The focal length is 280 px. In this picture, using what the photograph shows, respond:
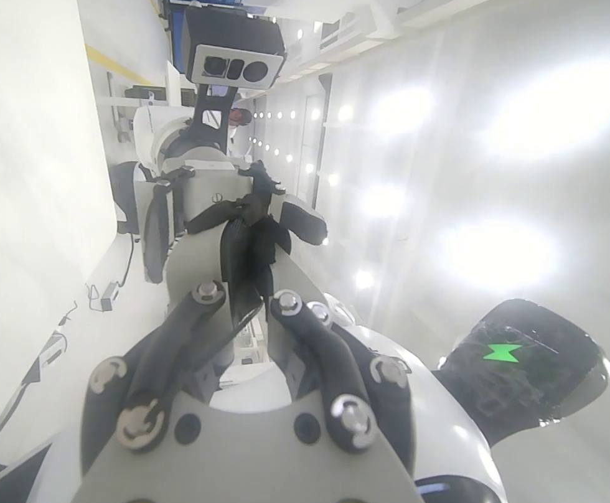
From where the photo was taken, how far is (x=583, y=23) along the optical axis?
140.80 inches

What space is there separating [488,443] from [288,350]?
0.630m

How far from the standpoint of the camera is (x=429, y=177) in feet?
16.216

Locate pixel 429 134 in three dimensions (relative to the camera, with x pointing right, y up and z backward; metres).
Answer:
(1.949, 1.937, -4.863)

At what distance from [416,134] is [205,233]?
561.4 cm

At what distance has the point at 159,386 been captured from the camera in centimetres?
6.6

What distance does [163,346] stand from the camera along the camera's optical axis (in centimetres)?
7.4

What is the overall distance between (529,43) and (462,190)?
1.906m

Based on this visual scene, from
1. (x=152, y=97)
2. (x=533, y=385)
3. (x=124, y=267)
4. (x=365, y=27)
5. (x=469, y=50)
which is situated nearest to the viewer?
(x=533, y=385)

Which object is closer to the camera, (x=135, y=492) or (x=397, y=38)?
(x=135, y=492)

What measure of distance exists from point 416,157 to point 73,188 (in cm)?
534.4

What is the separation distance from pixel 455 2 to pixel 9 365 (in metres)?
6.035

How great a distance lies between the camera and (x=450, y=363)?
0.602m

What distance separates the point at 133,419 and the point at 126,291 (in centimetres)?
307.9

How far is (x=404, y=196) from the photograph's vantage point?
5.331 m

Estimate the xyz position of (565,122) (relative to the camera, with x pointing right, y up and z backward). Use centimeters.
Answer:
(296.5, 154.5, -377.4)

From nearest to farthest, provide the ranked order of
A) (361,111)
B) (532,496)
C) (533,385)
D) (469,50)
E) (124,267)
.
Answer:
(533,385)
(124,267)
(532,496)
(469,50)
(361,111)

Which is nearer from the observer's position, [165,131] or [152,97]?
[165,131]

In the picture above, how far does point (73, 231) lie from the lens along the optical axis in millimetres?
471

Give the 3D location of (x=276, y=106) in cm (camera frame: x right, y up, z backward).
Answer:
(-80.4, 388.3, -708.3)

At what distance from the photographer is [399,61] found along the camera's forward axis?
5.126m

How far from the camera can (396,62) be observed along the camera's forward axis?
16.928 feet

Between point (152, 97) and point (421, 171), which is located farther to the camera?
point (421, 171)
